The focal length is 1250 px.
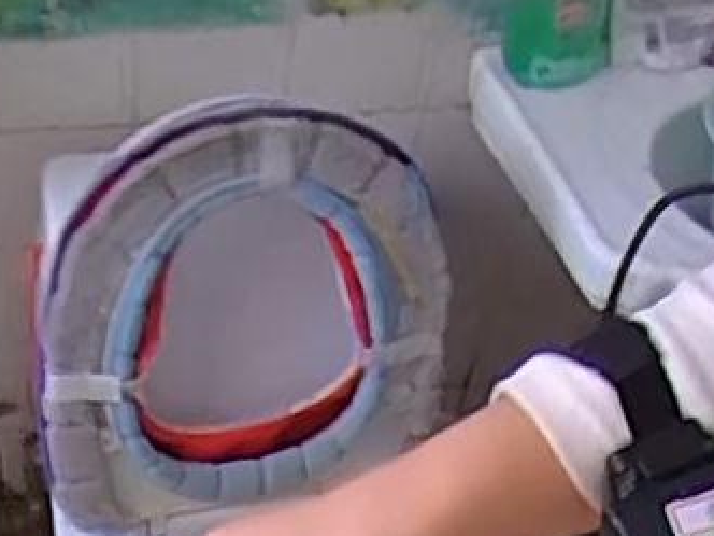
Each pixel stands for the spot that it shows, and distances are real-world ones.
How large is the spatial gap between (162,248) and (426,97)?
470 mm

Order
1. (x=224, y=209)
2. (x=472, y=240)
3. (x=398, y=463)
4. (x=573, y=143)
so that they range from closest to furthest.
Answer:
(x=398, y=463)
(x=224, y=209)
(x=573, y=143)
(x=472, y=240)

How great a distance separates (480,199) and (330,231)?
0.490 meters

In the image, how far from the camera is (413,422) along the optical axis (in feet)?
3.898

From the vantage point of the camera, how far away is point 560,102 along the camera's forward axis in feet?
4.076

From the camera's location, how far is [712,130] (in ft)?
4.056

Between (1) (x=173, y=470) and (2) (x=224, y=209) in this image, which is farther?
(1) (x=173, y=470)

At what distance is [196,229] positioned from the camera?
3.218 feet

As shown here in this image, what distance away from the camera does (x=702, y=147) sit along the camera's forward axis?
1239mm

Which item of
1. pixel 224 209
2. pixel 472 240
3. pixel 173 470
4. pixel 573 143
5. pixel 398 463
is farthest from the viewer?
pixel 472 240

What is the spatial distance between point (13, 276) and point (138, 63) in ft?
0.918

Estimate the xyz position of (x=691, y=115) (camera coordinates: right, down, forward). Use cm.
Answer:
(32.1, -14.6, 124.7)

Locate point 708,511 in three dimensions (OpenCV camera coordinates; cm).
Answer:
(11.4, 7.9, 41.5)

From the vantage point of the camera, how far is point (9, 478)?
1525 mm

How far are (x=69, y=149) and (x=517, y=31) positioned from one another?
45.4 centimetres

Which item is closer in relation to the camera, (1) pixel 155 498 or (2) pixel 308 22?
(1) pixel 155 498

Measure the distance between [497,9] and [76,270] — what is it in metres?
0.560

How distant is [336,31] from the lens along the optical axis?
4.049 ft

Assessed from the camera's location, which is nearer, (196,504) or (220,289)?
(220,289)

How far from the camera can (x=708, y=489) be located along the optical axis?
41.7cm

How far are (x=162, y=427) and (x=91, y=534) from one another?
0.406 ft

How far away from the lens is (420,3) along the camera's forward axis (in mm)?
1281

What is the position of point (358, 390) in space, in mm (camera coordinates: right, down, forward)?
(1, 112, 1139)
